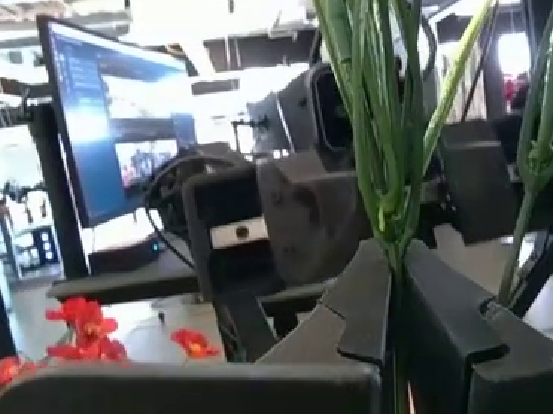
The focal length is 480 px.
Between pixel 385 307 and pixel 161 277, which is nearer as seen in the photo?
pixel 385 307

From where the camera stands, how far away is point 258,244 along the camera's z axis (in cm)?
23.2

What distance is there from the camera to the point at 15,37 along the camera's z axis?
4640 millimetres

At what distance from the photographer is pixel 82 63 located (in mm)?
1074

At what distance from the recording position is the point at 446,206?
0.225 metres

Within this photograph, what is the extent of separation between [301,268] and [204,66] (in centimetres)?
468.0

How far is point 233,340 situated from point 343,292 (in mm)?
489

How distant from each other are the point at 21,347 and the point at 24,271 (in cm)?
112.0

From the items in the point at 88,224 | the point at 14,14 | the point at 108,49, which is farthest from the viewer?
the point at 14,14

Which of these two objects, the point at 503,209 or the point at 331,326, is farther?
the point at 503,209

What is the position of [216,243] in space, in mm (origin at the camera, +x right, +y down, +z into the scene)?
(-27, 17, 232)

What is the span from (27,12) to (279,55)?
7.102 ft

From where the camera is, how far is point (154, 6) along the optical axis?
438.4 centimetres

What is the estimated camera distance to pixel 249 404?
37 mm

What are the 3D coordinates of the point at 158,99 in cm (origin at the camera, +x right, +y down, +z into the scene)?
(-31.9, -30.0, 138.7)

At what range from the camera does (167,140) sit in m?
1.394

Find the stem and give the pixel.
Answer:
[392,139]

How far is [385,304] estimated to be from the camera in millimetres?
74
